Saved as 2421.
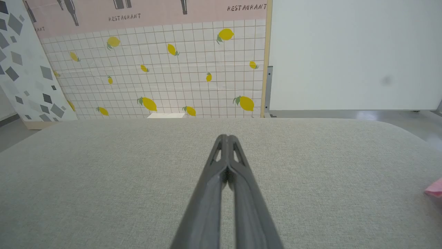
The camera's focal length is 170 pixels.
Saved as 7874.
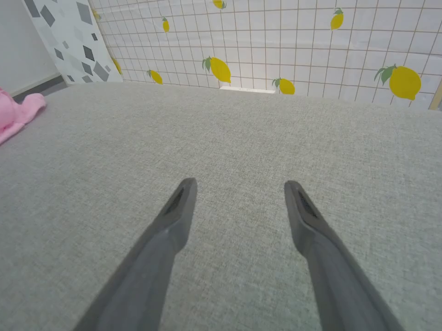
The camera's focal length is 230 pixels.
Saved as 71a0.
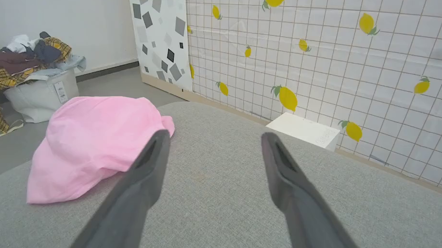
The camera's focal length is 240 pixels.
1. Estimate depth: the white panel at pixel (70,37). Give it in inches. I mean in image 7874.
44.1
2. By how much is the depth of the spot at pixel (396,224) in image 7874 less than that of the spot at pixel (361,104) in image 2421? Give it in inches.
37.1
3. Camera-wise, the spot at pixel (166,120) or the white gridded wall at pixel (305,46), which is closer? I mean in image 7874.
spot at pixel (166,120)
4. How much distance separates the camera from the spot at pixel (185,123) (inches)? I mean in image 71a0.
19.0
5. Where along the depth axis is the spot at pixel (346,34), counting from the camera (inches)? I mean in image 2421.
35.3
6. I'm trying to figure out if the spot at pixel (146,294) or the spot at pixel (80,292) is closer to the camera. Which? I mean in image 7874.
spot at pixel (146,294)
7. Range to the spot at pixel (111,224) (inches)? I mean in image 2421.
8.7
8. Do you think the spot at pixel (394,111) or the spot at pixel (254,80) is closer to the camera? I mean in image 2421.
spot at pixel (254,80)
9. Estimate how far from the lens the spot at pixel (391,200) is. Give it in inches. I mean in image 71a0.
12.2
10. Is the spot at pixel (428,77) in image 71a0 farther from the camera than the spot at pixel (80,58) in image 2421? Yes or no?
No
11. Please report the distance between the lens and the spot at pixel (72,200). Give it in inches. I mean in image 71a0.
12.1
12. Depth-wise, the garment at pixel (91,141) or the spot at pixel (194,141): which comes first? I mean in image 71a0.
garment at pixel (91,141)
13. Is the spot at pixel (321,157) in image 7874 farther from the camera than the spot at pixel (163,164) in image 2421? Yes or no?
No
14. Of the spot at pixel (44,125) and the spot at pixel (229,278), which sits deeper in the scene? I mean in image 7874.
spot at pixel (44,125)
